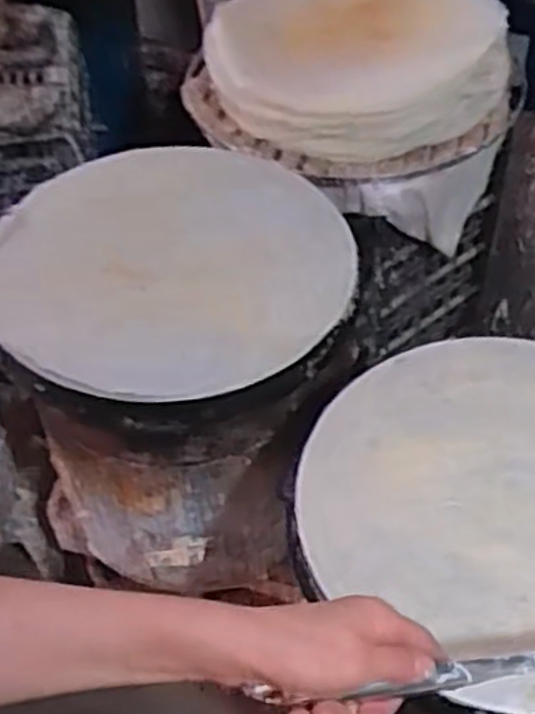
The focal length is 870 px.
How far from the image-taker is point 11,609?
18.75 inches

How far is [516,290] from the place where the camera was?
126.3 centimetres

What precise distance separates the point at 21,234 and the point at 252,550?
0.465 metres

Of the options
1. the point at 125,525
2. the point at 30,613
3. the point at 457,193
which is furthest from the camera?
the point at 457,193

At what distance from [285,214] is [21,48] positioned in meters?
0.614

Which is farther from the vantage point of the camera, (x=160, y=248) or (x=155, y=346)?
(x=160, y=248)

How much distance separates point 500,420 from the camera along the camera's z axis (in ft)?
2.641

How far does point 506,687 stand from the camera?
62.6cm

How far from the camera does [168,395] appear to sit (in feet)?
2.692

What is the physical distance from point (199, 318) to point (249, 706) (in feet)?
3.072

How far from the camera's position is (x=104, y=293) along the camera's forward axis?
35.97 inches

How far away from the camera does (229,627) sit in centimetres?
47.8

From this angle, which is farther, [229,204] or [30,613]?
[229,204]

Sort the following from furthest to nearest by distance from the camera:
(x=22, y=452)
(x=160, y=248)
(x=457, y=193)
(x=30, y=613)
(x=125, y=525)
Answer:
(x=22, y=452)
(x=457, y=193)
(x=125, y=525)
(x=160, y=248)
(x=30, y=613)

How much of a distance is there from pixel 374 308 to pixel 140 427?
558mm

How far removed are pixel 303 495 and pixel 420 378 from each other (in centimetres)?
18.1

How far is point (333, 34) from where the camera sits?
1.237 meters

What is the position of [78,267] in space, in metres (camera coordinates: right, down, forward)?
(-0.195, -0.091, 0.933)

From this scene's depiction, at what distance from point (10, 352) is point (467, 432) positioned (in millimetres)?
447

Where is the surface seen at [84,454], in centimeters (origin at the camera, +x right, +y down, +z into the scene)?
(-19.9, 10.7, 95.0)

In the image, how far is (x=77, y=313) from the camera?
2.943 feet

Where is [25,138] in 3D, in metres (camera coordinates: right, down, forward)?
(-0.343, -0.306, 1.308)

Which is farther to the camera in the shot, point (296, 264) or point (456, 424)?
point (296, 264)
